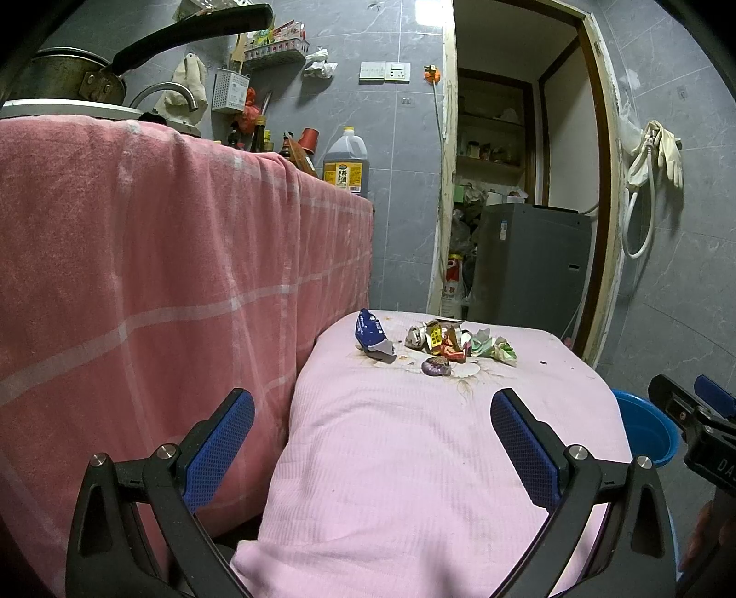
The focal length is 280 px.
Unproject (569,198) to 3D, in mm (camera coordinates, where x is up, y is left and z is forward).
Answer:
(677, -1223, 1310)

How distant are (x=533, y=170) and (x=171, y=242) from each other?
2304 millimetres

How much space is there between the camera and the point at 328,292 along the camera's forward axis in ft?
1.584

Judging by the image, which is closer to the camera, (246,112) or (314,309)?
(314,309)

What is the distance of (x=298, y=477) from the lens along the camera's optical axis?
0.211 meters

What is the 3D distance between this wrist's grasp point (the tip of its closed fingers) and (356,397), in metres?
0.172

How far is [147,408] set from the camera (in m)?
0.129

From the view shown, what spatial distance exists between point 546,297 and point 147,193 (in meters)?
1.463

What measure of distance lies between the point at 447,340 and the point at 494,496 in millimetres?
243

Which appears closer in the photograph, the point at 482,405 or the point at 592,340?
the point at 482,405

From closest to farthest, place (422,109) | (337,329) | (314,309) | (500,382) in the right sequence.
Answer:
(500,382) < (314,309) < (337,329) < (422,109)

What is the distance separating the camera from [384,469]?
0.683 ft

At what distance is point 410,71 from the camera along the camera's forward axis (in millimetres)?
689

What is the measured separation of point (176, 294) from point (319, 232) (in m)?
0.267

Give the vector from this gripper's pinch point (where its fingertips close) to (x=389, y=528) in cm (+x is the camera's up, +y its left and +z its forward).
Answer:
(-11.8, -1.4, 2.3)

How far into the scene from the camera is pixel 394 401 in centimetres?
28.9

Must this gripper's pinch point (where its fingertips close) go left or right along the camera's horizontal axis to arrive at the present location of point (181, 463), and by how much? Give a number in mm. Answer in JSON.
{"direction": "left", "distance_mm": 53}

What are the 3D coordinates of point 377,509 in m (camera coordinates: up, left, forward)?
(-0.146, -0.006, 0.169)

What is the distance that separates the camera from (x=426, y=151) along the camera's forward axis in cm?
78.1

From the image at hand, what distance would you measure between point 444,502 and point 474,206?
1.817m

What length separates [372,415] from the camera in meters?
0.268

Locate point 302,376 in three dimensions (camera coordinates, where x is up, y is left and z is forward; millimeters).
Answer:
(-84, 84, 339)

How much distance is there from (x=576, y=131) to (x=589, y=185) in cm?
39.6

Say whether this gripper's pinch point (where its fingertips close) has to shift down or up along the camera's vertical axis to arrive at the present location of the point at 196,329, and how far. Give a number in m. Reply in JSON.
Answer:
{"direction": "up", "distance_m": 0.022}

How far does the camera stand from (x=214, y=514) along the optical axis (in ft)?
0.551

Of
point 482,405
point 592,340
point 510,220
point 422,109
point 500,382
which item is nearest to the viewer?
point 482,405

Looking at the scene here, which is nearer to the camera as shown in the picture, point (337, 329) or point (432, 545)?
point (432, 545)
